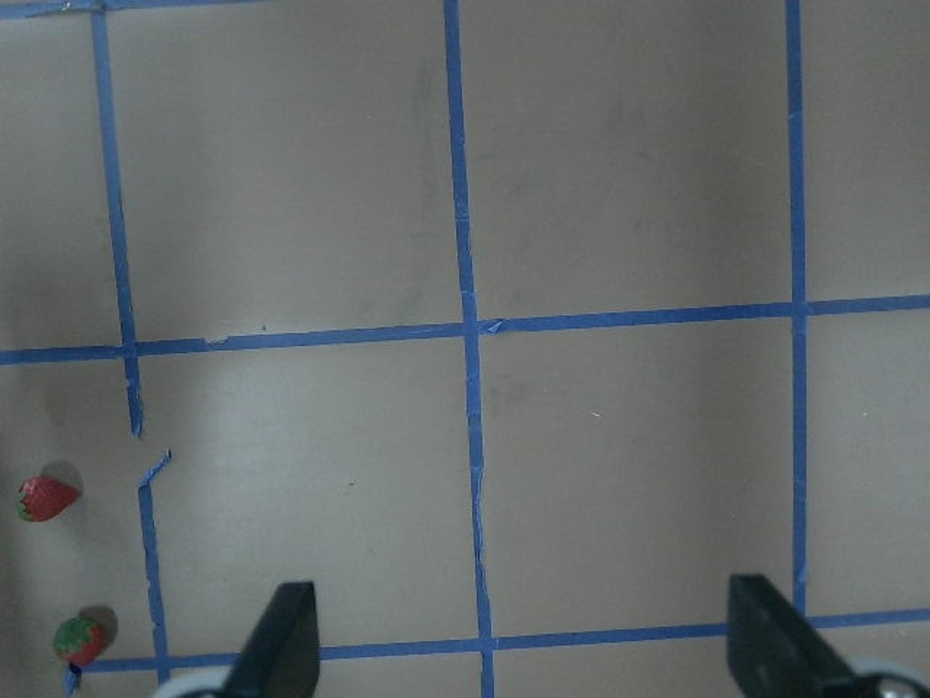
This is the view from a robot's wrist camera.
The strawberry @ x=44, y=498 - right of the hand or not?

No.

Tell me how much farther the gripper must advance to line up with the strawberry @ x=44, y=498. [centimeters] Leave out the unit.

29.8

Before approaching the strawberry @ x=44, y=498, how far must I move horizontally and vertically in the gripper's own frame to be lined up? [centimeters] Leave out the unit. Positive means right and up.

(-31.0, -7.6)

